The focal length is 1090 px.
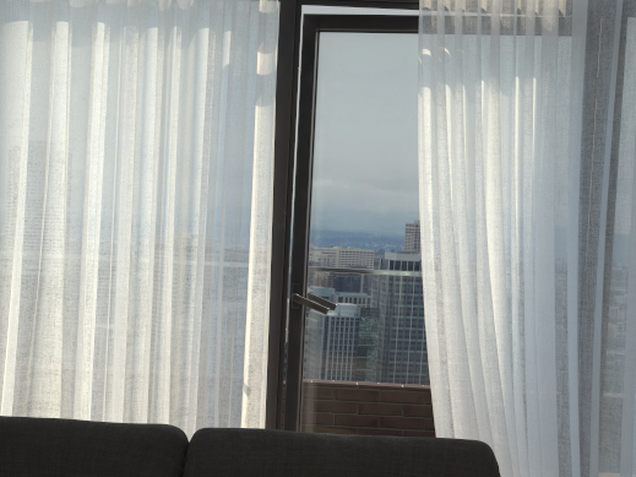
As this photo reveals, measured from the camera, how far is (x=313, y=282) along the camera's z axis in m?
4.21

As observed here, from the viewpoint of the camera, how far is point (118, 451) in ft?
7.19

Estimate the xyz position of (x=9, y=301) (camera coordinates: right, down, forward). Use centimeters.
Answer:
(-110, 22, 384)

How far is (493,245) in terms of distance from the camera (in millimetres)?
3668

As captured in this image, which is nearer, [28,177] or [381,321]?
[28,177]

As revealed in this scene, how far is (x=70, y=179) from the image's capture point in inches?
146

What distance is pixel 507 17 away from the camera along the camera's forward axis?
3.67m

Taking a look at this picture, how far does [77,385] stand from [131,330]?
0.88ft

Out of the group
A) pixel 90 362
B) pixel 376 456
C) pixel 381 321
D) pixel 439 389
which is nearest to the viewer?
pixel 376 456

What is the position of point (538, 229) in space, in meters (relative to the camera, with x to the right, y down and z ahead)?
(0.75, -0.03, 3.70)

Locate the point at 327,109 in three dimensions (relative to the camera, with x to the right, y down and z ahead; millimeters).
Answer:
(37, -493, 4186)

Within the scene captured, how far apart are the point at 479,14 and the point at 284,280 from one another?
1.16 m

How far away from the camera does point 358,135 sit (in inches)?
164

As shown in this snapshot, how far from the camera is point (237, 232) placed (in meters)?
3.72

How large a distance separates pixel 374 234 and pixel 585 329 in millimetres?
876

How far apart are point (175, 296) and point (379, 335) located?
0.87 metres

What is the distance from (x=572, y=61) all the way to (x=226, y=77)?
119cm

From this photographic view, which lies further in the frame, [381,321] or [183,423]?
[381,321]

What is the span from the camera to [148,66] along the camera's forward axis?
12.6ft

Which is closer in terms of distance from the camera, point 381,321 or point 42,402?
point 42,402

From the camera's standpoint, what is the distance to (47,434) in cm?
223

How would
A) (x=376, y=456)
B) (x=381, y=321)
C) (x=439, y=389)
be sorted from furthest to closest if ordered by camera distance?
(x=381, y=321)
(x=439, y=389)
(x=376, y=456)

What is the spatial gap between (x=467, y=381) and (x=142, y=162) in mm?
1361
